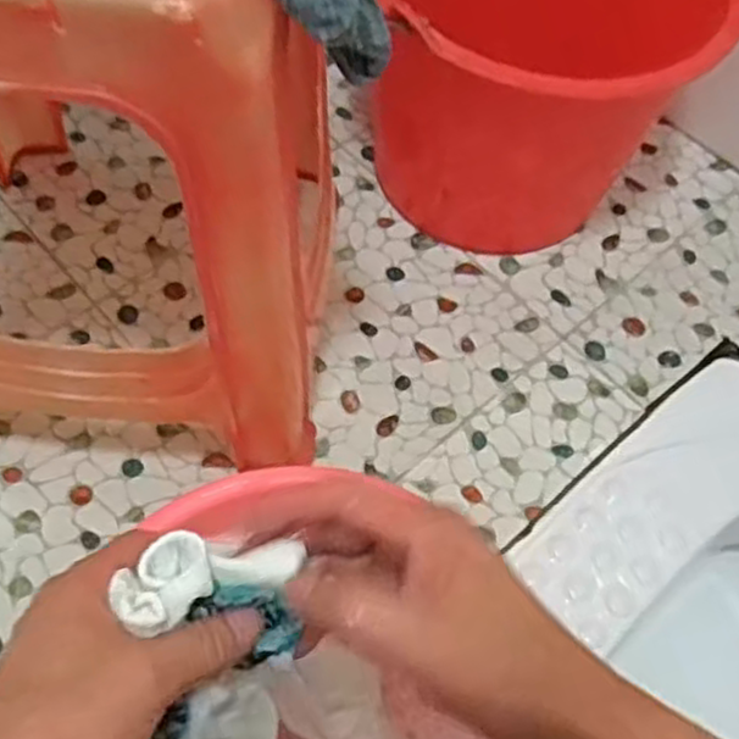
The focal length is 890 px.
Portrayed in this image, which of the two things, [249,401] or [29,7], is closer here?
[29,7]

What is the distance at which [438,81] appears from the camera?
0.679m

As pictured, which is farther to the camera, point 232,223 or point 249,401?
point 249,401

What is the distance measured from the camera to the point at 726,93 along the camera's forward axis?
90.0cm

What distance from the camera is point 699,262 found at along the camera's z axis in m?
0.883

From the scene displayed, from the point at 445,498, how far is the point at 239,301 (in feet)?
0.934

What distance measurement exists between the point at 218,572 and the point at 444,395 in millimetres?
459

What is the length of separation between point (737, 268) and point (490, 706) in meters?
0.679

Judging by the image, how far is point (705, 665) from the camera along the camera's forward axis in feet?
2.866

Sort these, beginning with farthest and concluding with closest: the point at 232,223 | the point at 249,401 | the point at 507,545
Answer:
the point at 507,545
the point at 249,401
the point at 232,223

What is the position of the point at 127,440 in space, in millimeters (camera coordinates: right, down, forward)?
(-202, 59, 736)

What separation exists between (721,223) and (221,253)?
60.0 centimetres

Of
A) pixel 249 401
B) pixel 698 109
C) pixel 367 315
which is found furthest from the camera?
pixel 698 109

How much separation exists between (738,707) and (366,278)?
0.524 m

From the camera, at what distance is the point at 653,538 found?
29.13 inches

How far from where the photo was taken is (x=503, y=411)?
78.4cm

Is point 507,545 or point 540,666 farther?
point 507,545

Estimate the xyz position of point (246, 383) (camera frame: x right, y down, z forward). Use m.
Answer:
(-0.086, 0.010, 0.618)

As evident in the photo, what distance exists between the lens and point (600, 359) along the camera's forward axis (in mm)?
821

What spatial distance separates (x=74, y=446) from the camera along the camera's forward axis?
0.727m

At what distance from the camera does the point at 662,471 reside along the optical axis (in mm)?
774

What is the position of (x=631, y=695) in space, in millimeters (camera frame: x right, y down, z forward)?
(93, 116, 330)

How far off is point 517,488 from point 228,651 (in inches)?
17.36
